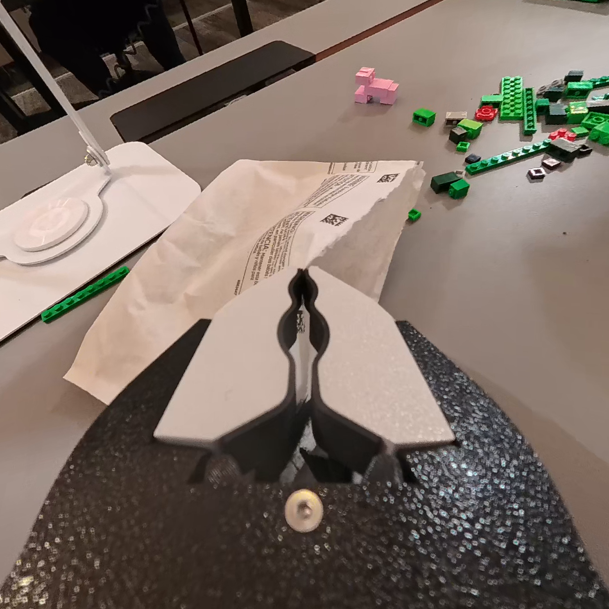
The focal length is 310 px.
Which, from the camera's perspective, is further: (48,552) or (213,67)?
(213,67)

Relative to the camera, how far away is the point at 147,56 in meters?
2.528

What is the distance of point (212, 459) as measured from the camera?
61mm

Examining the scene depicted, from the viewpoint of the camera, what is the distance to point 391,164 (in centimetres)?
18.8

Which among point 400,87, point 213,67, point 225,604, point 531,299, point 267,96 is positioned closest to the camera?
point 225,604

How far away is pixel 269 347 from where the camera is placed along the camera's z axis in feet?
0.283

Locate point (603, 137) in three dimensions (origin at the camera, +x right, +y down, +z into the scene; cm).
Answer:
(20.8, -11.7, 21.8)

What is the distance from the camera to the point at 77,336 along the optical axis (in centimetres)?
20.6

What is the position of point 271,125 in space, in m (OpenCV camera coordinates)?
(-0.034, -0.181, 0.310)

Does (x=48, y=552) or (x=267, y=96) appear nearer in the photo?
(x=48, y=552)

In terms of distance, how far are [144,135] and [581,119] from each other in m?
0.404

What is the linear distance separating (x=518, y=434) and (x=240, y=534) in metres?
0.057

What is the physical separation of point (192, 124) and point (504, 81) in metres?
0.309

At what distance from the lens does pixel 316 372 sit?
7.9cm

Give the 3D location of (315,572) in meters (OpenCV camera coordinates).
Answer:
(0.001, 0.037, 0.045)

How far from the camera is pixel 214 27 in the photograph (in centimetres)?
273.2

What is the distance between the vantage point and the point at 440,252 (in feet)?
0.642

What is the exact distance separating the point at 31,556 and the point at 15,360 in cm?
21.3

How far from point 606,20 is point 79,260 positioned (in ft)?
1.787

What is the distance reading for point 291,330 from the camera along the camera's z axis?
105 mm

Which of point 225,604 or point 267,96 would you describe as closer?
point 225,604

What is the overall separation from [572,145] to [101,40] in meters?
1.872

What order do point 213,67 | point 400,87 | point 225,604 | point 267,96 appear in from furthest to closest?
1. point 213,67
2. point 267,96
3. point 400,87
4. point 225,604
